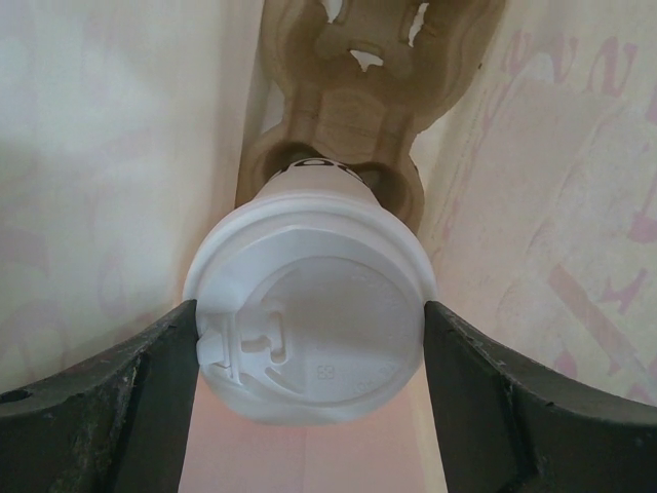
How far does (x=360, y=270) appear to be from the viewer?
125mm

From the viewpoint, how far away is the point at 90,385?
0.08 m

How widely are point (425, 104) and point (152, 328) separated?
0.21 m

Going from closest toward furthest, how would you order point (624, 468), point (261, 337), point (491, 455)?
1. point (624, 468)
2. point (491, 455)
3. point (261, 337)

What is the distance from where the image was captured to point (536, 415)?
0.07m

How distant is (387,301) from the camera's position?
12.8 cm

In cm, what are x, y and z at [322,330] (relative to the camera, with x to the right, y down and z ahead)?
(-0.2, 2.5, 13.1)

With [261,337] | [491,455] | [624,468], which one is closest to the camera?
[624,468]

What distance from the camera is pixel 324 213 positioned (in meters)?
0.12

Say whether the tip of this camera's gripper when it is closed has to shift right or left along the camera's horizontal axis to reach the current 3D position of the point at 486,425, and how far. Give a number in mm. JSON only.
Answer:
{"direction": "right", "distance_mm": 37}

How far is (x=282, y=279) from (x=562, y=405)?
0.253 feet

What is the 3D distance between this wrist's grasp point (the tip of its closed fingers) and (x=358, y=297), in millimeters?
26

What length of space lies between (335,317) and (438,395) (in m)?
0.04

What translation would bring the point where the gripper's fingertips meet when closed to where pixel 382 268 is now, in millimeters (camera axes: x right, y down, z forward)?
(20, -15, -25)

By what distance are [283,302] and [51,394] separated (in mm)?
65

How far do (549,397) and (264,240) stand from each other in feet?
0.25

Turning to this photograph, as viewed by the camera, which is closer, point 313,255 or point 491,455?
point 491,455

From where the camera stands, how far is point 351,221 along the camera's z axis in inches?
4.94

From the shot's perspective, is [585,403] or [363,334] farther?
[363,334]

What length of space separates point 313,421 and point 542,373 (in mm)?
76

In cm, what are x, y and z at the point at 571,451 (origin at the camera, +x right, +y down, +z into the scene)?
(3.3, 2.8, 6.0)

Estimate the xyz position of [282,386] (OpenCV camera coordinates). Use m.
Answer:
(-0.014, 0.043, 0.135)

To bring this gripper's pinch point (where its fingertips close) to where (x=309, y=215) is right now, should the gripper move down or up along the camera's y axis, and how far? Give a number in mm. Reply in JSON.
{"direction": "up", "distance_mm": 30}

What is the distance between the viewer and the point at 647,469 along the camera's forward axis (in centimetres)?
5.0

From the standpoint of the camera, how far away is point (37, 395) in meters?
0.07

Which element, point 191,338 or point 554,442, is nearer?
point 554,442

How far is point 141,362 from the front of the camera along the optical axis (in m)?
0.09
